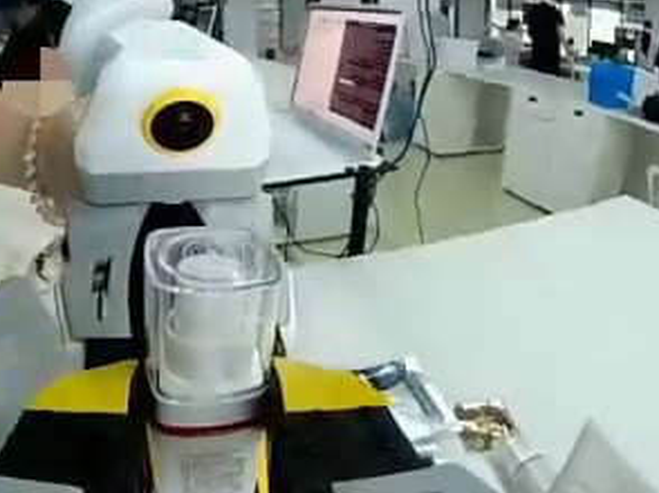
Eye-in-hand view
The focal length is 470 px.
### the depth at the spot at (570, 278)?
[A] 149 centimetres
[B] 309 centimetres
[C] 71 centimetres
[C] 71 centimetres

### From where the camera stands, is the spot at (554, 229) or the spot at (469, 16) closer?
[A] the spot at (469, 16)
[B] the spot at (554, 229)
[B] the spot at (554, 229)

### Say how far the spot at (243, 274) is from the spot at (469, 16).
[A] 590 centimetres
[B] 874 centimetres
[A] 590 centimetres

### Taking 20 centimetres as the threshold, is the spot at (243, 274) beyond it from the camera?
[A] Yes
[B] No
[B] No

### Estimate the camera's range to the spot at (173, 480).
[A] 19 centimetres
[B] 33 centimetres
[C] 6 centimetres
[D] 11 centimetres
[D] 11 centimetres

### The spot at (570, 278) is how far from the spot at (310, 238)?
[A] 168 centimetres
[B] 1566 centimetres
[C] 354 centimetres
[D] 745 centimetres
[A] 168 centimetres

